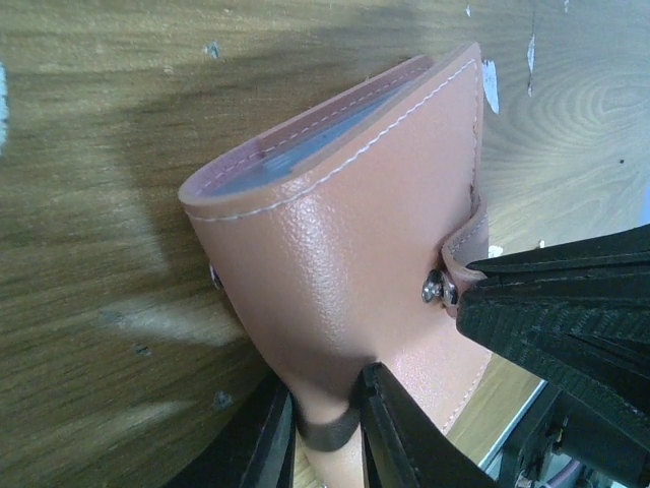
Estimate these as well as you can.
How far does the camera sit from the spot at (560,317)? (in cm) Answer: Roughly 8.2cm from the viewpoint.
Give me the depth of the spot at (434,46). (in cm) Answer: I'd say 10.7cm.
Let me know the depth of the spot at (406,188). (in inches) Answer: About 3.1in.
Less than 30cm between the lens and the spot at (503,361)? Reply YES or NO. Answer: YES
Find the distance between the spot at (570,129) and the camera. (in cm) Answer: Depth: 20.5cm.
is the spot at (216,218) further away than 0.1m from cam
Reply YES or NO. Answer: NO
